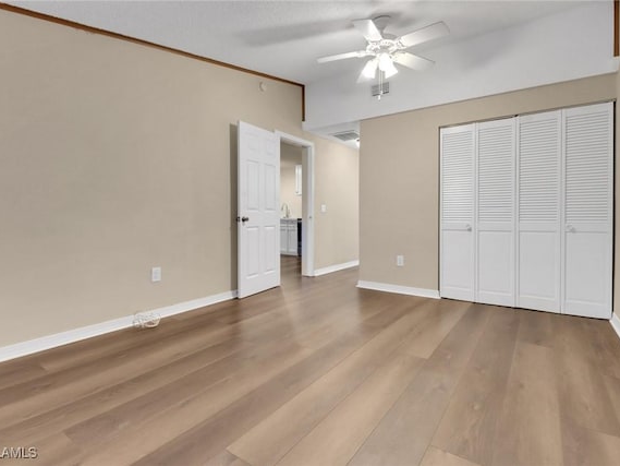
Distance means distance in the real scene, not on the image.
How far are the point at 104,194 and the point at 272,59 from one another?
230 cm

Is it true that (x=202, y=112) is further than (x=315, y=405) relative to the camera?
Yes

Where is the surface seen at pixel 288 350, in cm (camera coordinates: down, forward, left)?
(84, 240, 16)

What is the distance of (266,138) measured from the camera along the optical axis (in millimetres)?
4176

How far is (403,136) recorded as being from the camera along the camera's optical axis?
159 inches

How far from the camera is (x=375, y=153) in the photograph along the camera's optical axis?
425cm

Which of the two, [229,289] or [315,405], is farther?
[229,289]

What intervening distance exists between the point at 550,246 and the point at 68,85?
4.41m

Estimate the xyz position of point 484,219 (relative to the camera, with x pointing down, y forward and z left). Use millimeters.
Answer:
(-140, 3583, -1857)

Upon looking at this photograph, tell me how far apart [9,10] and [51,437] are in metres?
2.75

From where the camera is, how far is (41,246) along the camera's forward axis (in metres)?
2.48

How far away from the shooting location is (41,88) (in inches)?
97.0

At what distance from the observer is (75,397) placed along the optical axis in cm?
182

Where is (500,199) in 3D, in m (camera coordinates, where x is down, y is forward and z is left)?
(-0.35, 3.49, -1.98)

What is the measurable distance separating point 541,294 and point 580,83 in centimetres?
198

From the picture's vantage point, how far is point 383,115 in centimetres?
415

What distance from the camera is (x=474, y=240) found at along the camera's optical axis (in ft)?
11.9

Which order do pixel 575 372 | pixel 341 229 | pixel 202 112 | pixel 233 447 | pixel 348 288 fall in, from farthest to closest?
pixel 341 229 > pixel 348 288 > pixel 202 112 > pixel 575 372 > pixel 233 447

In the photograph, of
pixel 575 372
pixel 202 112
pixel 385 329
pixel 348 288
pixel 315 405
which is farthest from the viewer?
pixel 348 288

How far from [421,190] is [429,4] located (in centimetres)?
183

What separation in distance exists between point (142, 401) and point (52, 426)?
0.37 meters

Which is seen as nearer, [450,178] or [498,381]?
[498,381]

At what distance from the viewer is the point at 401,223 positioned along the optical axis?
4088 millimetres
